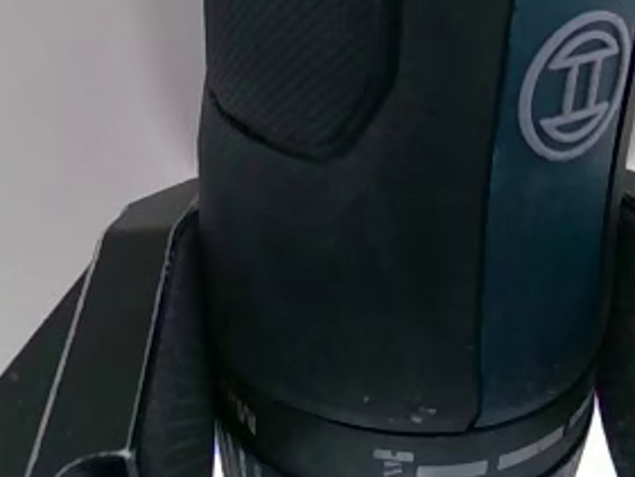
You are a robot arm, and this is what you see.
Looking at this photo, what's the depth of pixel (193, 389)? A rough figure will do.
0.08 meters
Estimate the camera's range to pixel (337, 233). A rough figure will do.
0.07 meters
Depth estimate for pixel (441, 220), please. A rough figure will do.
0.07 meters
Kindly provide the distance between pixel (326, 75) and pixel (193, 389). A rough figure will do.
0.03 meters
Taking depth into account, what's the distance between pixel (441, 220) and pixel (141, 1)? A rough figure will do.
0.05 meters
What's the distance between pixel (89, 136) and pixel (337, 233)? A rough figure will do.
0.05 meters
